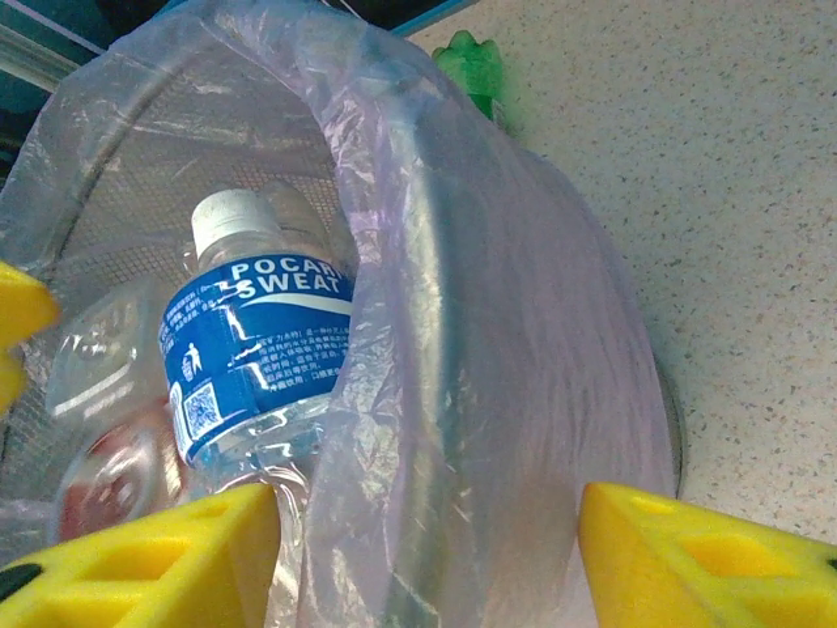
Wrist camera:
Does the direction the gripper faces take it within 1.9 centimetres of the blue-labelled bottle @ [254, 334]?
No
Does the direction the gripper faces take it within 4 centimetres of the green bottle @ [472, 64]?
No
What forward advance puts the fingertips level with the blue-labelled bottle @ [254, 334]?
5.2 centimetres
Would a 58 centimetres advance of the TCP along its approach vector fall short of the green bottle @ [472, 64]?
No
